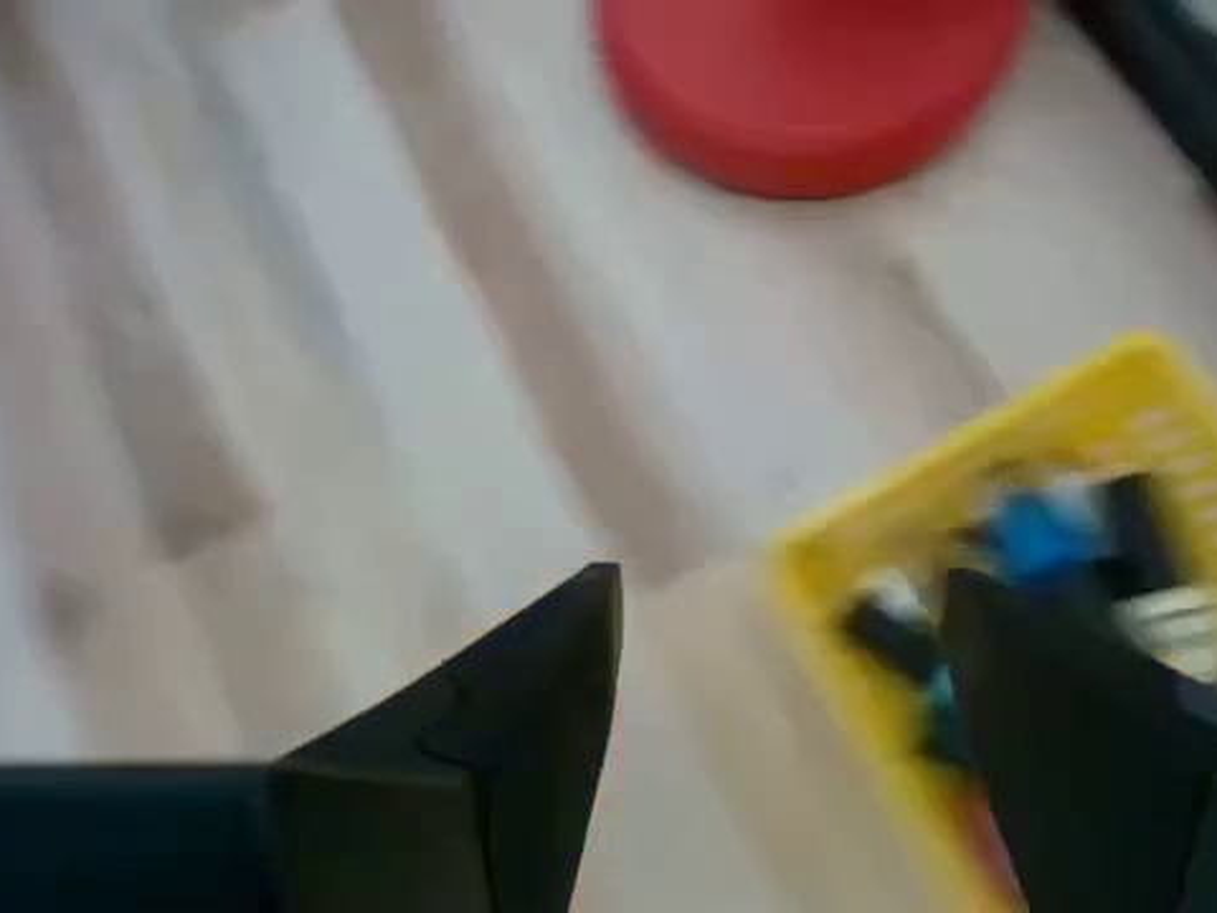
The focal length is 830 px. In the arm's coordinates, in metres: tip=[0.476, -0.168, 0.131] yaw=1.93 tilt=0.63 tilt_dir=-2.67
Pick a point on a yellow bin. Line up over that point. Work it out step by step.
Yellow bin: at (1165, 434)
Going straight down, the gripper lands at: (781, 653)
Gap right in the image ≈ 0.099 m
Gap up in the image ≈ 0.053 m
Image right, in the arm's axes = (cos(yaw), sin(yaw)) = (cos(1.93), sin(1.93)) = (-0.352, 0.936)
Image up, in the arm's axes = (-sin(yaw), cos(yaw)) = (-0.936, -0.352)
Move = gap right * image right + gap up * image up = 0.099 * (-0.352, 0.936) + 0.053 * (-0.936, -0.352) = (-0.084, 0.074) m
New position = tip + move = (0.476, -0.168) + (-0.084, 0.074) = (0.392, -0.094) m
Distance to move = sqrt((-0.084)^2 + 0.074^2) = 0.112 m
Lined up to begin with (within 0.02 m)? 0.112 >= 0.02, so no
